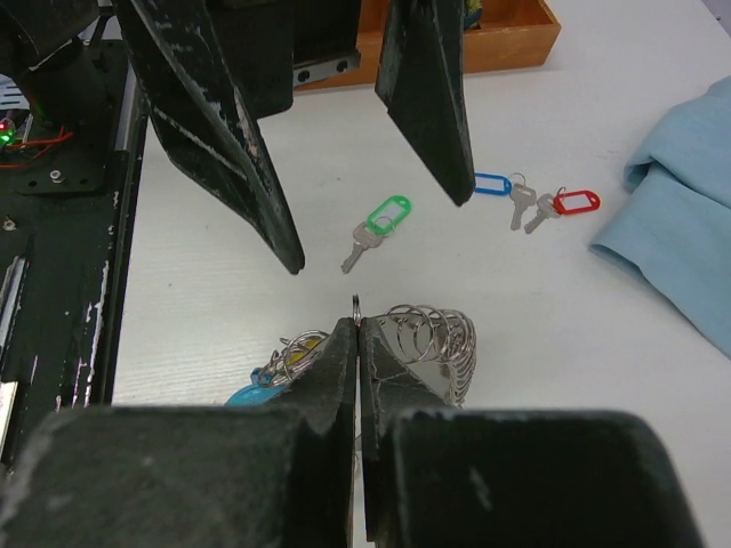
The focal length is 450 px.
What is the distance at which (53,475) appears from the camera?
0.031 m

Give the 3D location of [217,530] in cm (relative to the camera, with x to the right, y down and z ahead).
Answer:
(-1.0, 1.6, 2.9)

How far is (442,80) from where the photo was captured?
0.545ft

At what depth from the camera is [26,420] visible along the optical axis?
28.8 cm

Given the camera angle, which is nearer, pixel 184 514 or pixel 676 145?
pixel 184 514

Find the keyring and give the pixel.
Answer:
(440,343)

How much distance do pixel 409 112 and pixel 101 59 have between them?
40.3 centimetres

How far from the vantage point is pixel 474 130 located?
44.7 centimetres

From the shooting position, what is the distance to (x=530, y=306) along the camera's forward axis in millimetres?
359

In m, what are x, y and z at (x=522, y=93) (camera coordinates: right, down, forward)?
(0.170, -0.197, 0.479)

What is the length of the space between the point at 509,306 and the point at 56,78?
1.337 feet

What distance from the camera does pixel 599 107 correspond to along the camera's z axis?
47.8cm

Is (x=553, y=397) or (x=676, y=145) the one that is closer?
(x=553, y=397)

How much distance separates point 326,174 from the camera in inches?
15.94

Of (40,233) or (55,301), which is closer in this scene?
(55,301)

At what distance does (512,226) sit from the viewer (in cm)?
39.4

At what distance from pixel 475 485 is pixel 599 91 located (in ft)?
1.861

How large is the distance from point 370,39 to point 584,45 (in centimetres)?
27.3
